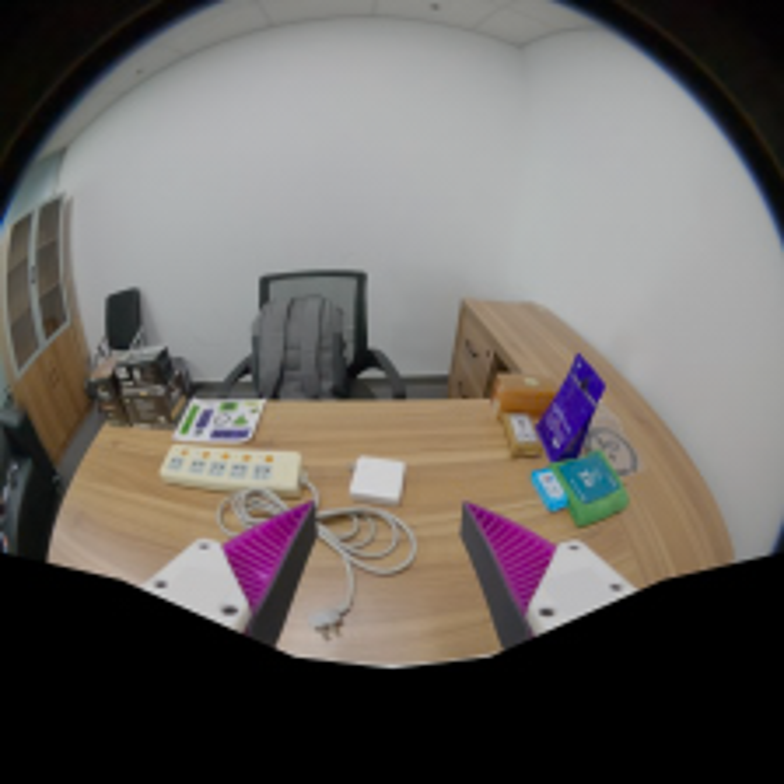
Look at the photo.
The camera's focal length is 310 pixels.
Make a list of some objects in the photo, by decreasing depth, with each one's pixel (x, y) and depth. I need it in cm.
wooden cabinet: [474, 355], 118.7 cm
black office chair: [348, 288], 108.5 cm
gray backpack: [299, 351], 97.1 cm
brown cardboard box: [512, 393], 60.7 cm
brown cardboard box: [519, 428], 56.5 cm
brown cardboard box: [159, 407], 49.3 cm
blue small box: [547, 484], 46.4 cm
white square box: [376, 481], 46.1 cm
brown cardboard box: [138, 369], 44.4 cm
green box: [593, 491], 43.6 cm
white power strip: [197, 467], 42.9 cm

